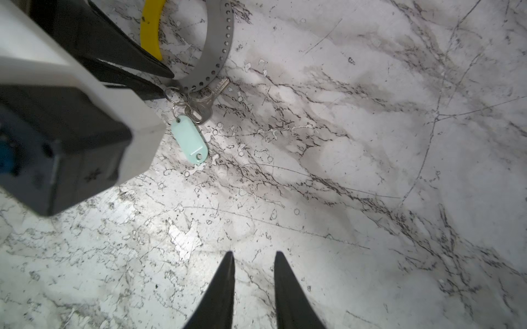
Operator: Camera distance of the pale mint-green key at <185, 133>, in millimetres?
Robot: 180 millimetres
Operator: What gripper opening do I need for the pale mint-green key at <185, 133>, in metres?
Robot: 0.022 metres
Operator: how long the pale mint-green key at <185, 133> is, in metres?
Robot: 0.049 metres
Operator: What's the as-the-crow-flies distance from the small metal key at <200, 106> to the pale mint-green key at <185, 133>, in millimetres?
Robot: 29 millimetres
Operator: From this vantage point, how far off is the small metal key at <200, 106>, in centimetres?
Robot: 18.6 centimetres
